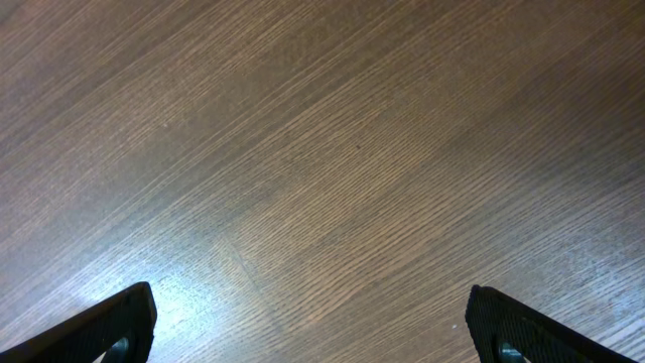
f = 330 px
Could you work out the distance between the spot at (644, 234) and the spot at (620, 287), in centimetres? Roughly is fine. 4 centimetres.
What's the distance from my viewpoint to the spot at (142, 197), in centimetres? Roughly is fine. 28 centimetres.
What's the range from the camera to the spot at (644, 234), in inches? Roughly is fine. 9 inches.
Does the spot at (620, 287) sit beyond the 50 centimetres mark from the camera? No.
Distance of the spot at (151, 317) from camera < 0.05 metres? No.
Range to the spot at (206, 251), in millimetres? 270 millimetres.
